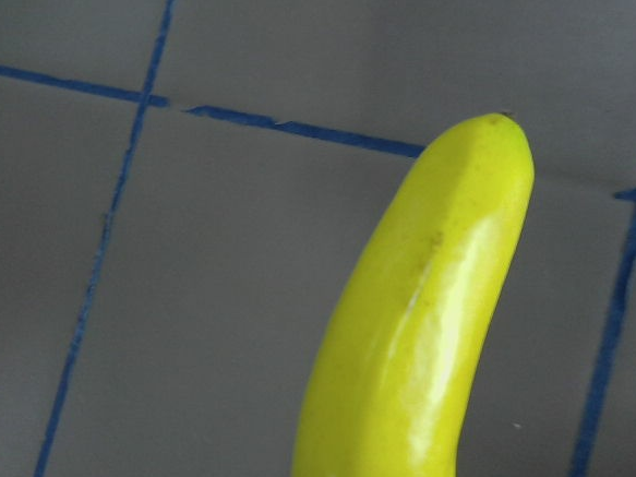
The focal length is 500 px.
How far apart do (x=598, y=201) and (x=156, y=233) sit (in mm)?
332

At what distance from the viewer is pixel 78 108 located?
1.516 feet

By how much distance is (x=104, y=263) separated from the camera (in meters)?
0.435

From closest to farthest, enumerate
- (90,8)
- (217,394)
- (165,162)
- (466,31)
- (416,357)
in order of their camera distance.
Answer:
1. (416,357)
2. (466,31)
3. (217,394)
4. (165,162)
5. (90,8)

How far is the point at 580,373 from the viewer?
0.319 meters

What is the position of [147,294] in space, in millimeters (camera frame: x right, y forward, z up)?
(-141, 420, -46)

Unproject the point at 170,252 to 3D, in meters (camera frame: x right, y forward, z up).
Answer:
(-0.122, 0.417, -0.012)

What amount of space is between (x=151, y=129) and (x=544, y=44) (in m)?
0.315

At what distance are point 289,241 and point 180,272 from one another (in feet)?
0.319

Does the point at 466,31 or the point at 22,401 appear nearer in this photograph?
the point at 466,31

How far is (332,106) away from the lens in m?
0.389

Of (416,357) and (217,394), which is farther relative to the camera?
(217,394)

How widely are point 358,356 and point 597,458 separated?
0.268 meters

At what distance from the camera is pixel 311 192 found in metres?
0.386

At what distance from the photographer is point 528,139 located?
0.343 m

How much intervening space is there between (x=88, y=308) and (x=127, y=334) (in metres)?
0.045

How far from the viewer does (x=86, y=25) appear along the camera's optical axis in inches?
18.49

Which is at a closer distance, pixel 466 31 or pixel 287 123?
pixel 466 31

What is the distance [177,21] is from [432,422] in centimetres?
42.1

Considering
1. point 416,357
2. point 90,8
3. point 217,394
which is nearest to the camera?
point 416,357

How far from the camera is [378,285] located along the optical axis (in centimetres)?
13.5

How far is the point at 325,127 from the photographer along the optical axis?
38.8 centimetres

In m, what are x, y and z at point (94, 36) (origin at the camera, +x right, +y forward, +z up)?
(-0.206, 0.466, 0.186)
